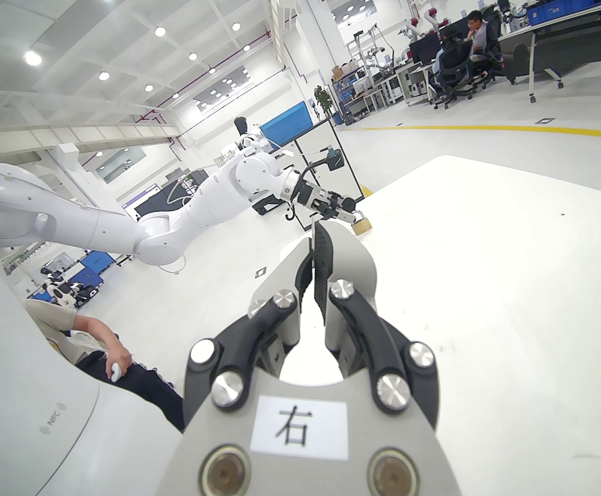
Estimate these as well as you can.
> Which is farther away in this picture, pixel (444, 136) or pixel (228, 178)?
Pixel (444, 136)
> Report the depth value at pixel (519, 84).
2.63 meters
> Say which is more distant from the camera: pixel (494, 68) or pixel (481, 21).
Pixel (494, 68)
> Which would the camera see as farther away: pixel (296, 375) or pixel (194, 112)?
Pixel (194, 112)
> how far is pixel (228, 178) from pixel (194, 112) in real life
6.63 meters
